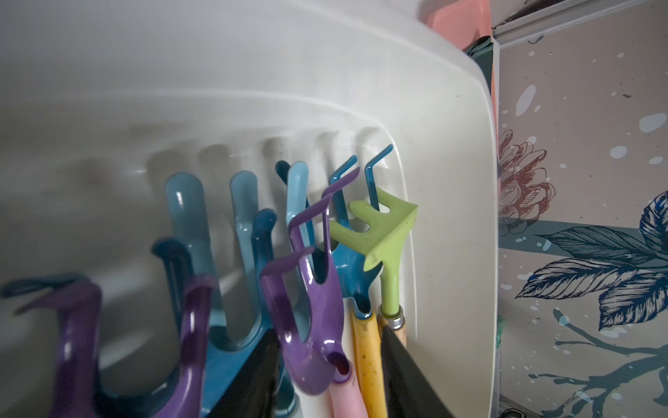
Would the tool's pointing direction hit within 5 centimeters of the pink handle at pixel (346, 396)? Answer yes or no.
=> no
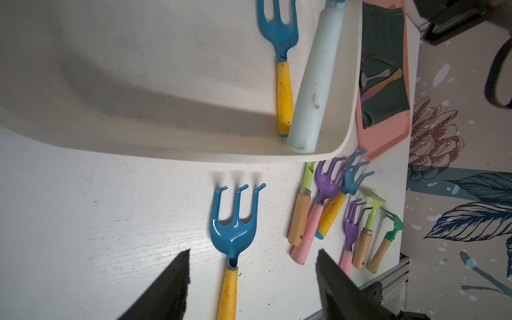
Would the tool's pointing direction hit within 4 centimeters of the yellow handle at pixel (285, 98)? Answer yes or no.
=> no
